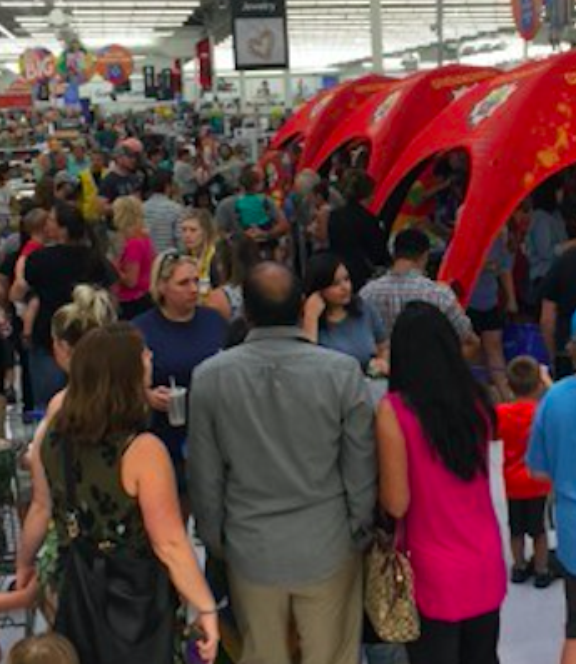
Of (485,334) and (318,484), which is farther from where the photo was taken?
(485,334)

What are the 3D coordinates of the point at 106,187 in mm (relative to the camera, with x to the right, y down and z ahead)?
(-1753, -1393, 10958)

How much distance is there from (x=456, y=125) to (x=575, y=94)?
1017 mm

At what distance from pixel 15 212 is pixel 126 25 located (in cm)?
3089

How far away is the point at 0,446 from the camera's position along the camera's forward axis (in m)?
3.49

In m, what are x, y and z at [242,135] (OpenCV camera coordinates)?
(-0.70, -3.06, 17.65)

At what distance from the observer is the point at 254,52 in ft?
50.0

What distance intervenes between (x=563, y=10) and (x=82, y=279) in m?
7.34

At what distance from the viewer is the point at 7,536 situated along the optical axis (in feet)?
12.0

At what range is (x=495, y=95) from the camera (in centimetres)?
707

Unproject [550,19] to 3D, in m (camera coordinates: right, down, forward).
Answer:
(2.60, -3.10, 11.08)

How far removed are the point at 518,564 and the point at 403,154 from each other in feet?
16.5

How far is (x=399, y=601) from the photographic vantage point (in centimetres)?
270

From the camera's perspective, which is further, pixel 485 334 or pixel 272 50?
pixel 272 50

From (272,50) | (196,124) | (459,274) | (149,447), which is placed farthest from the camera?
(196,124)

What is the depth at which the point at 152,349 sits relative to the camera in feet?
12.2

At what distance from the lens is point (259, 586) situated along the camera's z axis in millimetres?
2673

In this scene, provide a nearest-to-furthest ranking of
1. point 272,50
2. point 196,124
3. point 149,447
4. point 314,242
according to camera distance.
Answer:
point 149,447
point 314,242
point 272,50
point 196,124

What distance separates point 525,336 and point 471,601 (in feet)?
14.5

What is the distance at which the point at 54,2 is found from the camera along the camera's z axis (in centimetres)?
2283

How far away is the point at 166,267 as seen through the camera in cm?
381

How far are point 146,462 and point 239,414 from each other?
0.92ft

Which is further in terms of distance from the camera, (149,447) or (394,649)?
(394,649)
